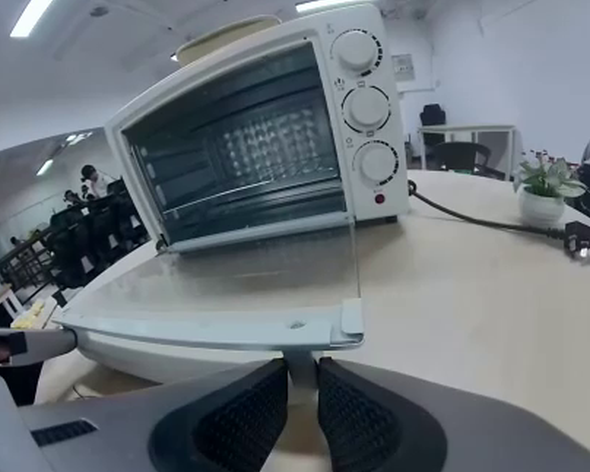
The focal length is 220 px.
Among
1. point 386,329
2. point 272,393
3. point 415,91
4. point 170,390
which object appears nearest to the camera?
point 170,390

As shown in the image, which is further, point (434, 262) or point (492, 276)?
point (434, 262)

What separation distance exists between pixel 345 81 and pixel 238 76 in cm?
14.1

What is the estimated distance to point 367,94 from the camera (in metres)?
0.208

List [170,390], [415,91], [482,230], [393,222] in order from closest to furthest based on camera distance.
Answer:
[170,390]
[482,230]
[393,222]
[415,91]

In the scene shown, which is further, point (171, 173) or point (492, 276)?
point (171, 173)

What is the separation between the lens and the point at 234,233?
1.099 feet

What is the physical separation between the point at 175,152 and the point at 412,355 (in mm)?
492

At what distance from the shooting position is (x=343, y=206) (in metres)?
0.291

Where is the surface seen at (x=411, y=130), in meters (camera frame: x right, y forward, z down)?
(2.236, 3.800, -2.095)

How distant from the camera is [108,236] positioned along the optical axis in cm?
214.6

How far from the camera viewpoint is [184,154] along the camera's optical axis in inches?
16.45

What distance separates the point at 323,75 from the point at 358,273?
0.222m

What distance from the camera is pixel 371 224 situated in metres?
0.308

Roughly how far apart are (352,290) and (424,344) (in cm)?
8.1

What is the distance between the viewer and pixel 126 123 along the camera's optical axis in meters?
0.281

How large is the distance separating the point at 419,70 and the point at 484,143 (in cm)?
203.0

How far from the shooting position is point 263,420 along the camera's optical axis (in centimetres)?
8.0

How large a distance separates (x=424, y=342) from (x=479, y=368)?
41 mm

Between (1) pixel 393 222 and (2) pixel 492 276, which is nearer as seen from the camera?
(2) pixel 492 276

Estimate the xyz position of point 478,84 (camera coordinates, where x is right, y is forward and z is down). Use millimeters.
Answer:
(2555, 2233, -2231)

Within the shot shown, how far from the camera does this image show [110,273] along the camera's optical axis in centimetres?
45.8

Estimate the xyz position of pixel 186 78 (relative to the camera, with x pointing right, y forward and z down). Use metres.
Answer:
(-0.140, 0.237, -0.202)
